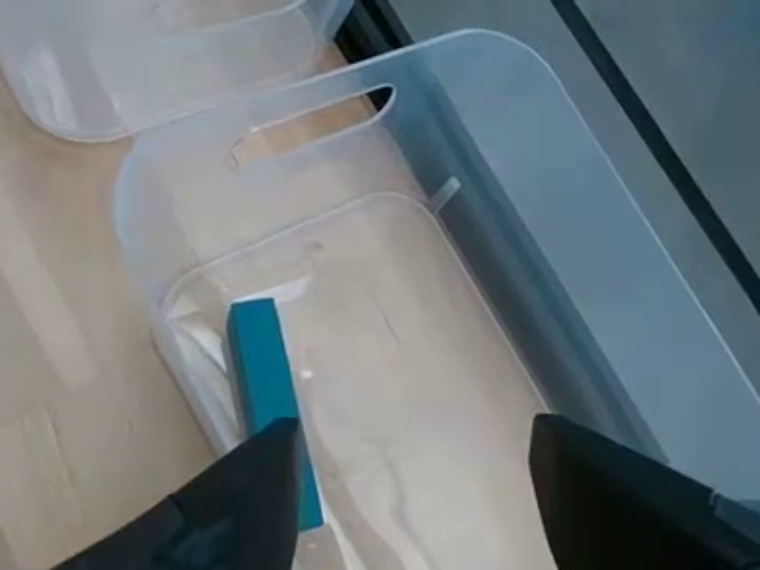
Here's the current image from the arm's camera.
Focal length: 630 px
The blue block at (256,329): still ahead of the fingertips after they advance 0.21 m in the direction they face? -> No.
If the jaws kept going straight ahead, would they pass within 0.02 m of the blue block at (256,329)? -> No.
